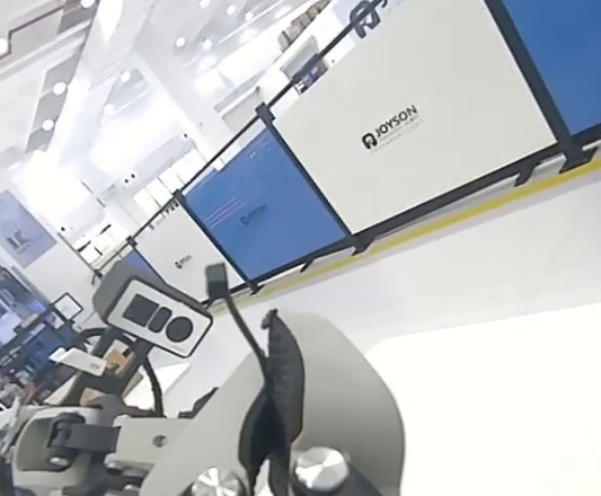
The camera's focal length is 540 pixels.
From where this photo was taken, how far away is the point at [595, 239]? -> 1.86 meters
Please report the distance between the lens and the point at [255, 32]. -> 6.40 meters
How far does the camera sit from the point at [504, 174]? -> 2.68 meters
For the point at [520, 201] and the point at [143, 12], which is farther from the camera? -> The point at [143, 12]
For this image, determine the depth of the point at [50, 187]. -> 5.89 meters
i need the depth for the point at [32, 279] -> 4.87 meters
